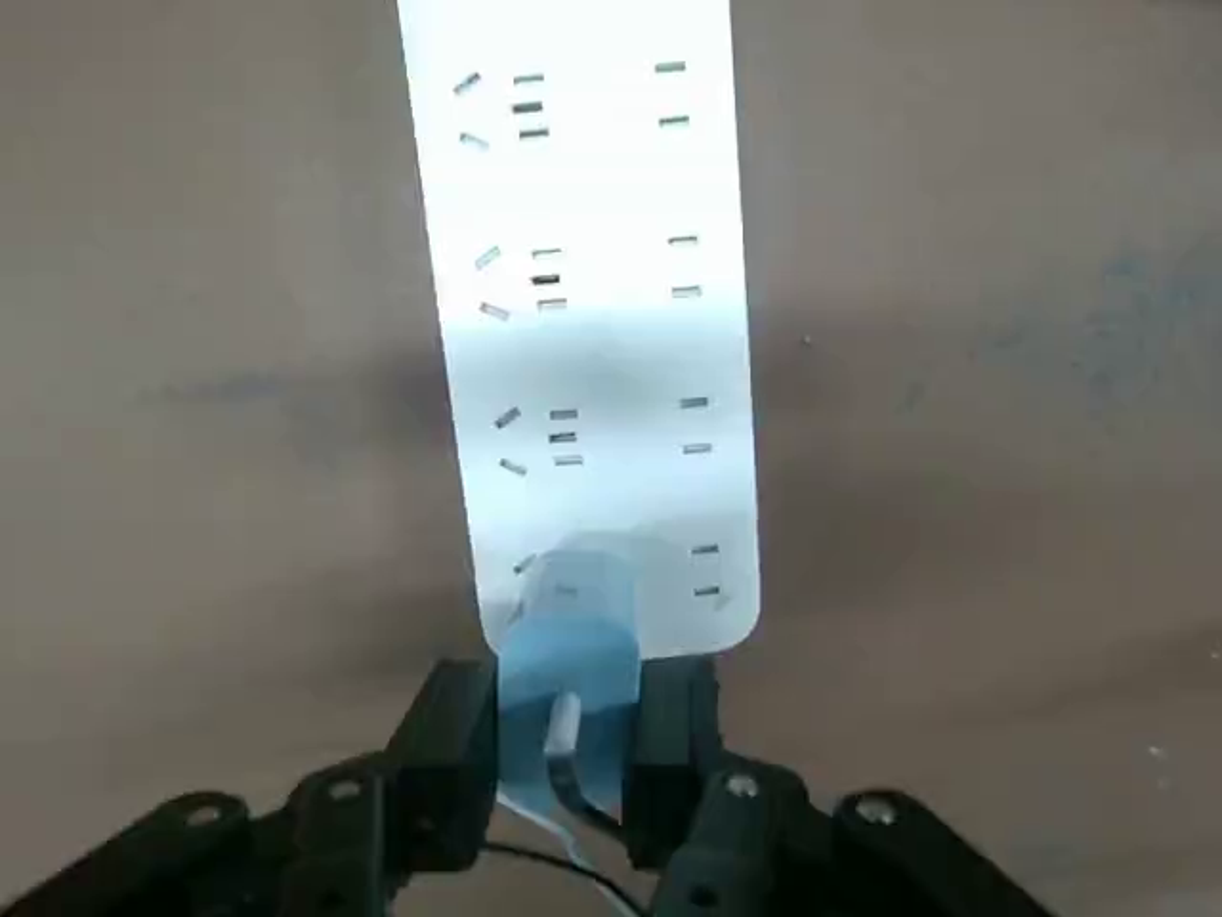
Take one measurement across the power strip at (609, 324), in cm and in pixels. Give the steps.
Real size ~ 7.9 cm
Opposite edges: (442, 334), (747, 316)
Size in the image = sqrt((747 - 442)**2 + (334 - 316)**2) = 306 px
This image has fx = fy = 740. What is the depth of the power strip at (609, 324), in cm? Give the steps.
Depth = focal length * real size / size in the image = 740 * 7.9 / 306 = 19.1 cm
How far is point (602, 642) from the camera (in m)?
0.132
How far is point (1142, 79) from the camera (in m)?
0.205
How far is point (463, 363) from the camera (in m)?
0.194
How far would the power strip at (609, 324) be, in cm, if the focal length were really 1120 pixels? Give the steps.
Depth = focal length * real size / size in the image = 1120 * 7.9 / 306 = 28.9 cm
